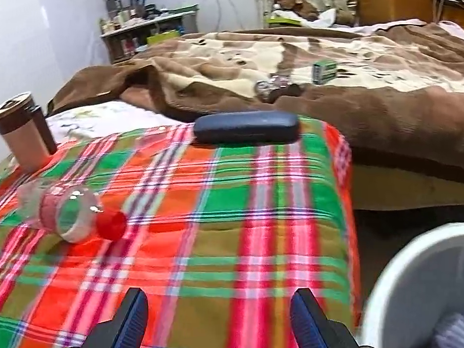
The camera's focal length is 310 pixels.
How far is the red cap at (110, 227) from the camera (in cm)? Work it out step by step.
True span ≈ 2.7 cm
Edges: (109, 239), (112, 209)
Span in pixels = √((112 - 109)² + (239 - 209)²) = 30 px
Distance = focal length · true span / span in pixels = 310 · 2.7 / 30 = 27.9 cm
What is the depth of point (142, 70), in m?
0.854
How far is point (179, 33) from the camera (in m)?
2.020
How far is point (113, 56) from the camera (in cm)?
220.4
